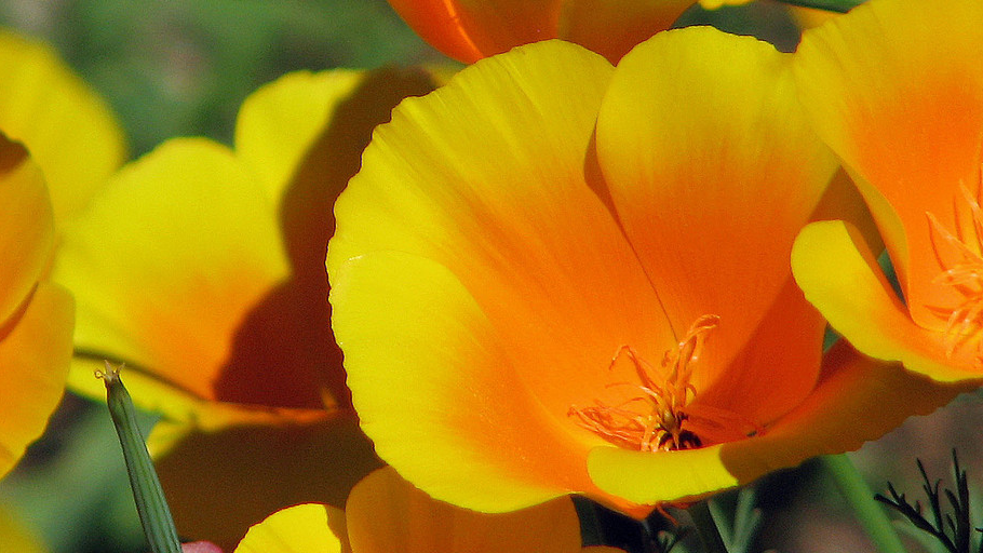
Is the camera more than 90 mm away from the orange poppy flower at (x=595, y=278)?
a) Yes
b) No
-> a) Yes
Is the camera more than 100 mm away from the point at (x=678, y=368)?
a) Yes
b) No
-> a) Yes
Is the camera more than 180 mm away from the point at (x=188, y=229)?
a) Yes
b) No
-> a) Yes
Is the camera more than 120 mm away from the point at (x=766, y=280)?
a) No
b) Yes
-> b) Yes
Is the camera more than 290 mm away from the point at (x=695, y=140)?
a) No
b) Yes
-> a) No
